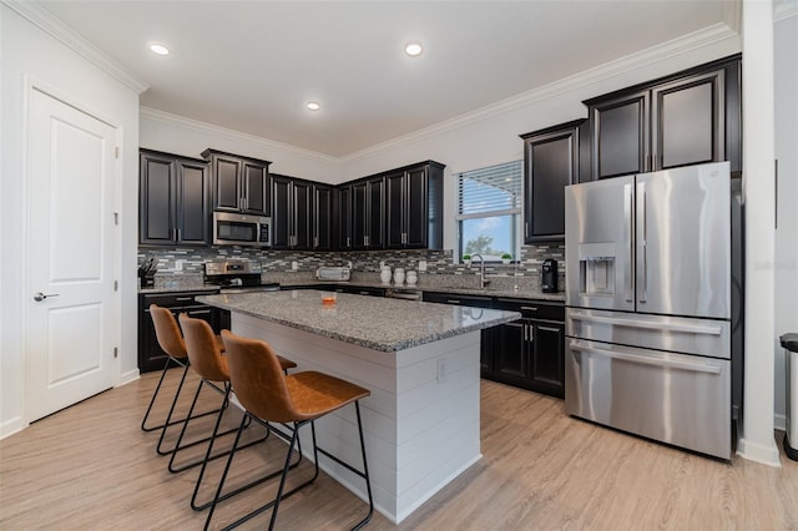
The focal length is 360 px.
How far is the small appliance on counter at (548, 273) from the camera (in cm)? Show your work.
Endpoints: (550, 258), (550, 293)
True size ~ 34.2 cm
Size in pixels = 293 - 258 = 35 px
Depth = focal length * true size / size in pixels = 360 * 34.2 / 35 = 351.8 cm
